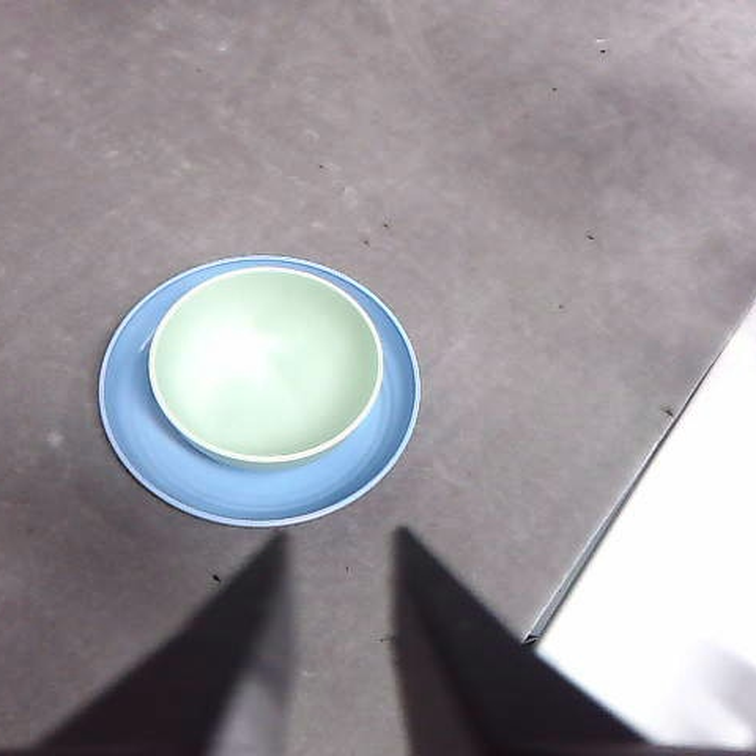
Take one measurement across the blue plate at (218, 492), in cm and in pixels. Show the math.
Physical size ~ 20.4 cm
Opposite edges: (100, 391), (419, 391)
Apparent size = 419 - 100 = 319 px
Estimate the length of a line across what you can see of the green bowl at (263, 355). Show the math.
Physical size ~ 14.4 cm
Opposite edges: (150, 366), (381, 366)
Apparent size = 381 - 150 = 231 px
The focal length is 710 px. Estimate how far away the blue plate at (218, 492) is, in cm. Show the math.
Distance from the camera = focal length * physical size / apparent size = 710 * 20.4 / 319 = 45.4 cm
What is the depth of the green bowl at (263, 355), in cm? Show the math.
Distance from the camera = focal length * physical size / apparent size = 710 * 14.4 / 231 = 44.3 cm
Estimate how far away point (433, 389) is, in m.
0.488
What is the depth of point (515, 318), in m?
0.524
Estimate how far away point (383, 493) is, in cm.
44.5
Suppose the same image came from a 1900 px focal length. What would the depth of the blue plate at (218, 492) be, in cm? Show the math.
Distance from the camera = focal length * physical size / apparent size = 1900 * 20.4 / 319 = 121.5 cm
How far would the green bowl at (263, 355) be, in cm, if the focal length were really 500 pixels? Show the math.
Distance from the camera = focal length * physical size / apparent size = 500 * 14.4 / 231 = 31.2 cm
